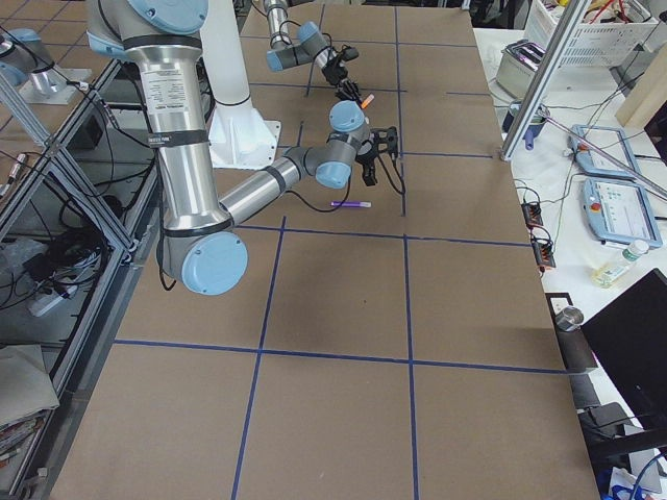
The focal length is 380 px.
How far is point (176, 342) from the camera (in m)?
1.04
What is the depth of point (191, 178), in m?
0.64
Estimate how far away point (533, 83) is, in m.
1.20
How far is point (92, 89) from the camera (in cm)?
176.0
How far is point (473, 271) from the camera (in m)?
1.17
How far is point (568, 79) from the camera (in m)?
1.94
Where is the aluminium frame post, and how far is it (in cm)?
(540, 96), 120.5 cm
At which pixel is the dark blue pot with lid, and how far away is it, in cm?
(536, 129), 164.0 cm
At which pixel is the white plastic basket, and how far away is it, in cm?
(610, 32), 184.8 cm
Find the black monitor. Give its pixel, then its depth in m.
(626, 340), 0.860 m
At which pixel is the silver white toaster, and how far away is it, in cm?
(520, 60), 175.7 cm
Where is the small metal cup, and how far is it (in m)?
(569, 319), 1.085 m
